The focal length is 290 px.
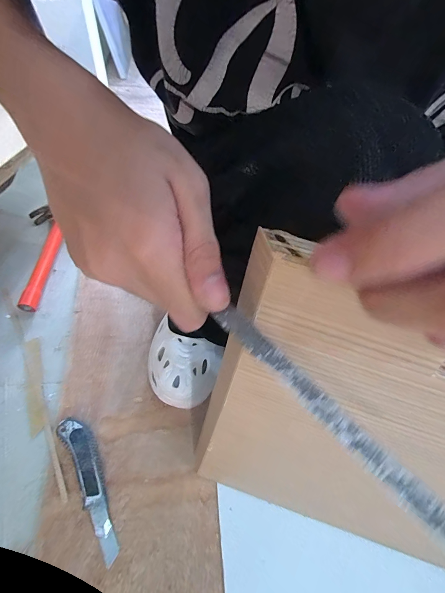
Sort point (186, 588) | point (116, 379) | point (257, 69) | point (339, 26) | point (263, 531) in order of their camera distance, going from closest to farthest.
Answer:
point (339, 26)
point (257, 69)
point (186, 588)
point (263, 531)
point (116, 379)

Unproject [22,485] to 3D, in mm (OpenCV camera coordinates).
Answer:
(-267, 252, 393)

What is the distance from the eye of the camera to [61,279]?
588mm

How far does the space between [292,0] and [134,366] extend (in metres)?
0.46

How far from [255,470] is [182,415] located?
129 mm

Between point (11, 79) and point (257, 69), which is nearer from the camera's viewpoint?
point (11, 79)

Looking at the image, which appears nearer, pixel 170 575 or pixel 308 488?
pixel 170 575

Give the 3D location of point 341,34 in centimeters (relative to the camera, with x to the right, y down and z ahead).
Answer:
(6.4, -14.2, 16.0)

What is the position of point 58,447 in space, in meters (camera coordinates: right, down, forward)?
(-0.223, 0.206, 0.402)

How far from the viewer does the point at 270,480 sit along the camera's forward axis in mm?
406

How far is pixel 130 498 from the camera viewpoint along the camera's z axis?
1.249 ft

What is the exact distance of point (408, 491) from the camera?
10.1cm

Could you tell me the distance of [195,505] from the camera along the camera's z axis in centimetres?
38.5

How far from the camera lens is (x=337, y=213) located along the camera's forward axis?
10.3 centimetres

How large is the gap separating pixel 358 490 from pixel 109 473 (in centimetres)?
32.1

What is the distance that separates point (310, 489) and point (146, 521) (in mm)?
214

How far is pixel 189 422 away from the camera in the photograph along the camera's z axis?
43.8 centimetres

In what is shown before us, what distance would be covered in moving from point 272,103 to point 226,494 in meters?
0.45

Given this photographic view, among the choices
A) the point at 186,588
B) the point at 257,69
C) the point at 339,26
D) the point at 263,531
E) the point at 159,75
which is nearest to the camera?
the point at 339,26

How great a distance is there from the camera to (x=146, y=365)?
1.586 feet

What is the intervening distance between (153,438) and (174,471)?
53 mm

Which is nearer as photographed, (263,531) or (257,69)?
(257,69)

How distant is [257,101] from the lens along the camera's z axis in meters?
0.21
